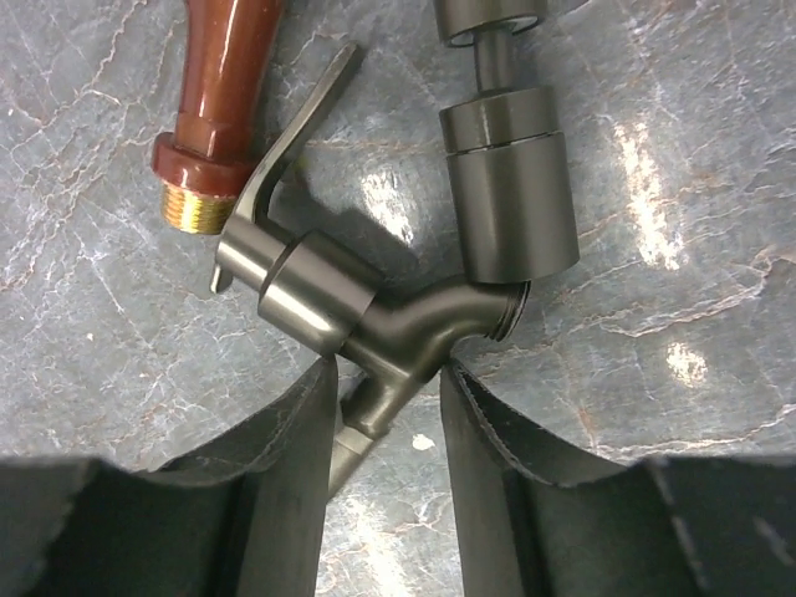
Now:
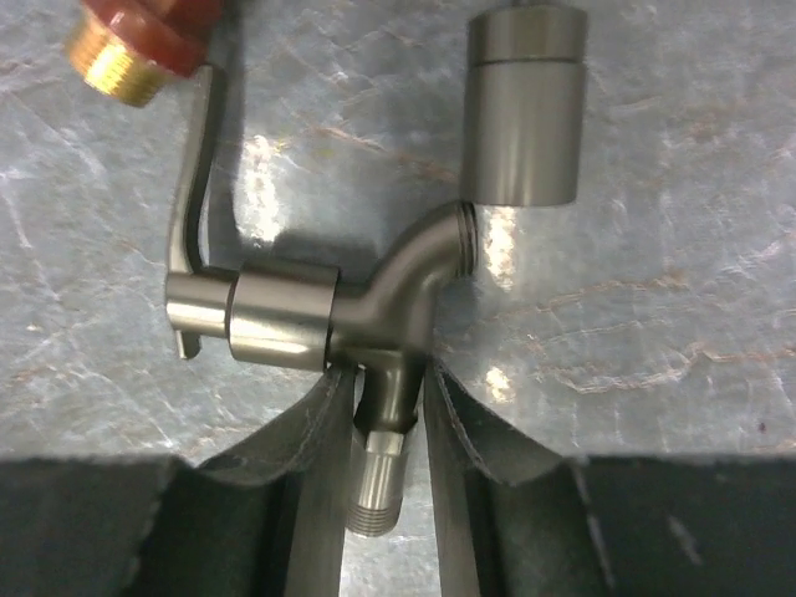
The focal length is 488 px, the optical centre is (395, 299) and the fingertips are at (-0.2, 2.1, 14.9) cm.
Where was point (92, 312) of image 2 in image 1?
[177, 353]
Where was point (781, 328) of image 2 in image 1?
out of view
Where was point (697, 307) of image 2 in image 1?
[751, 206]
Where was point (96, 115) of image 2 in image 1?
[133, 191]
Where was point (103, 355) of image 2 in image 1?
[194, 387]
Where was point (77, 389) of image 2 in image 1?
[185, 420]
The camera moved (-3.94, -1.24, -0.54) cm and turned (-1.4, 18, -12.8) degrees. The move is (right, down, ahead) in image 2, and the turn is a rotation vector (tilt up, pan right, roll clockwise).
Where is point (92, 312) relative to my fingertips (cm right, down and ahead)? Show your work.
Match in image 1: (177, 353)
Lens distortion: small
With the camera's turn undone = (177, 353) rotated by (1.4, -18, 12.8) degrees = (-51, 271)
Parallax in x = -51 − 92 = -143 px
Pixels from centre = -51 − 395 = -446 px
Depth = (focal length × move right − pixels from centre × move ahead) ÷ parallax = (488 × (-3.94) − (-446) × (-0.54)) ÷ (-143) = (-1922.72 − 240.84) ÷ (-143) = -2163.56 ÷ (-143) = 15.1 cm
Right of the camera = (x − centre x) × depth ÷ focal length = (92 − 395) × 15.1 ÷ 488 = -9.4 cm
Down from the camera = (y − centre y) × depth ÷ focal length = (312 − 299) × 15.1 ÷ 488 = 0.4 cm
From the fingertips = (right, down, depth) − fingertips = (-9.4, 0.4, 15.1) − (-0.2, 2.1, 14.9) = (-9.2, -1.7, 0.2) cm
If I closed now, would that point be between the fingertips? no
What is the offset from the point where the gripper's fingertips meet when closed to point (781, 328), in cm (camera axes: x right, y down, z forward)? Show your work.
Match in image 1: out of view, so can't triangulate
Estimated depth ≈ 14.1 cm
Right of the camera ≈ 11.3 cm
Down from the camera ≈ 0.9 cm
From the fingertips = (right, down, depth) − fingertips = (11.3, 0.9, 14.1) − (-0.2, 2.1, 14.9) = (11.5, -1.2, -0.8) cm
If I closed now, would that point be between the fingertips? no
